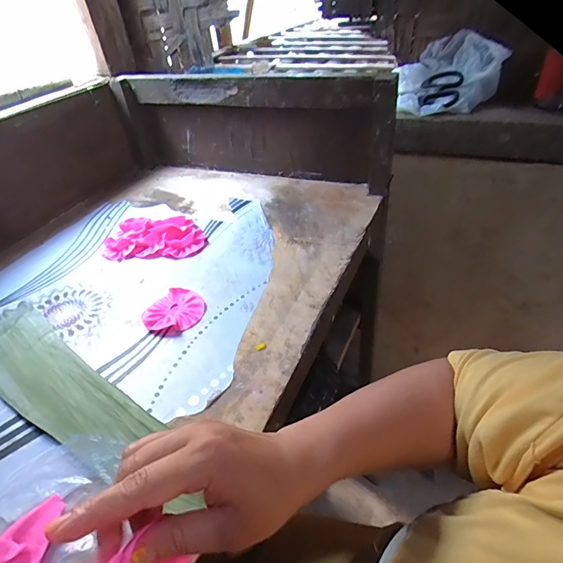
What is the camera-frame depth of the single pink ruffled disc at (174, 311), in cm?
48.9
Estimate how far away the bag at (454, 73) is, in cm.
67.6
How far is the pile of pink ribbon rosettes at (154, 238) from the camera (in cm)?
62.2
